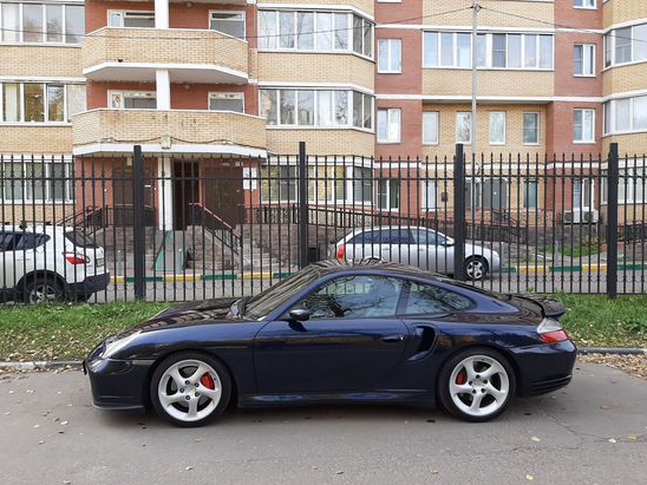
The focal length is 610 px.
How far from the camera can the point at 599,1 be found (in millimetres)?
28679

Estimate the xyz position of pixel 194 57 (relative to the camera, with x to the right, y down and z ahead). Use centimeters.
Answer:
(-479, -687, 2265)

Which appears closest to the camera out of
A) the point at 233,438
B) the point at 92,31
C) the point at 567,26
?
the point at 233,438

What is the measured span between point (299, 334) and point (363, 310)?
60 cm

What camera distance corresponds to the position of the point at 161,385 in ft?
16.4

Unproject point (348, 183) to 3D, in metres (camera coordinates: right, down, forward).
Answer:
(0.97, -2.26, 23.39)

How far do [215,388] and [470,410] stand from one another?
2138 mm

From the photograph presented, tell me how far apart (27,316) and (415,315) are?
245 inches

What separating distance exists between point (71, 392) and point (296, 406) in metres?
2.42

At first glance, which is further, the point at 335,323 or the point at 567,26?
the point at 567,26

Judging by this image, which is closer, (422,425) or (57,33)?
(422,425)

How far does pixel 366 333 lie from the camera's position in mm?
5092

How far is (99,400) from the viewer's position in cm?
505

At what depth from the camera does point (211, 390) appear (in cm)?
504

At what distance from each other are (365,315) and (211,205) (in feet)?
60.7

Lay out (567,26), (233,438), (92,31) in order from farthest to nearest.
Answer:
(567,26), (92,31), (233,438)

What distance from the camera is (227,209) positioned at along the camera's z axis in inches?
912

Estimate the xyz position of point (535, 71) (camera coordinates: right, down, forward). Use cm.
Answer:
(980, -791, 2835)

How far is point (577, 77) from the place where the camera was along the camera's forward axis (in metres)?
28.7

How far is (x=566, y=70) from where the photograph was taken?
93.8 ft

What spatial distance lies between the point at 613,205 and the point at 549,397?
5.55m

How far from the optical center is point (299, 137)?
2503 cm

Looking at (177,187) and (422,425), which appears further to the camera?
(177,187)
